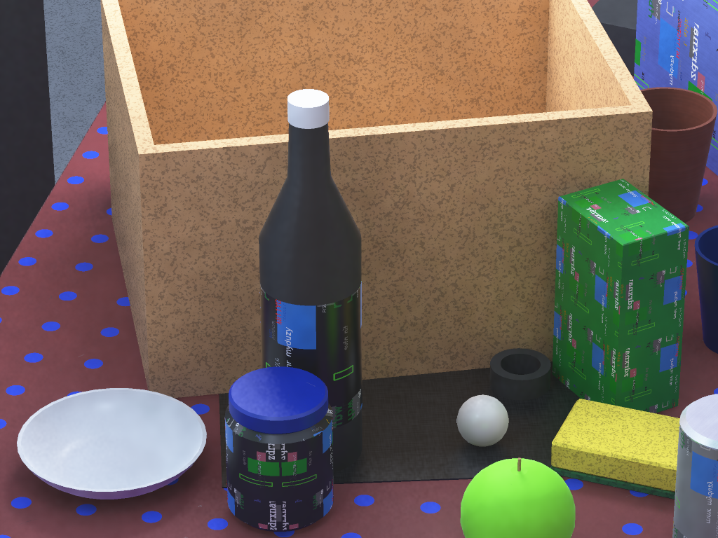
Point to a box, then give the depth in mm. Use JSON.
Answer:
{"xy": [619, 298], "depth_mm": 2184}

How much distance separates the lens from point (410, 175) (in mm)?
2218

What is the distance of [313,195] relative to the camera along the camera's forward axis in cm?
208.7

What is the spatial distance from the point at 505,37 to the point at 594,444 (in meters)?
0.472

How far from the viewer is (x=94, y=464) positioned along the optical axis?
7.196ft

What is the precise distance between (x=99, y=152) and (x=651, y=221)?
2.149ft

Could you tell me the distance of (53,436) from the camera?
221.2 cm

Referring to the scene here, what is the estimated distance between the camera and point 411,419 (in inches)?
88.64

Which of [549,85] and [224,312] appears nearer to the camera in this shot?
[224,312]

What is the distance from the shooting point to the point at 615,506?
2.150 metres

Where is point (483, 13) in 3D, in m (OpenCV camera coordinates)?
(0.108, -0.221, 2.483)

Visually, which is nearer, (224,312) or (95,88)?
(224,312)

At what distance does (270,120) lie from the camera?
8.195 ft

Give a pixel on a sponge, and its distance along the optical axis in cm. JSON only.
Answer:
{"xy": [618, 447], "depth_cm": 216.3}

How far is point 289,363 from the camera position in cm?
213.9

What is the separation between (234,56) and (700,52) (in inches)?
17.02

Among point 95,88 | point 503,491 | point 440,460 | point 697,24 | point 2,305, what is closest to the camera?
point 503,491

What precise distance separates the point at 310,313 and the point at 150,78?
0.421 m

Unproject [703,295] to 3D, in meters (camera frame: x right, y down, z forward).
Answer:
(0.278, 0.021, 2.320)
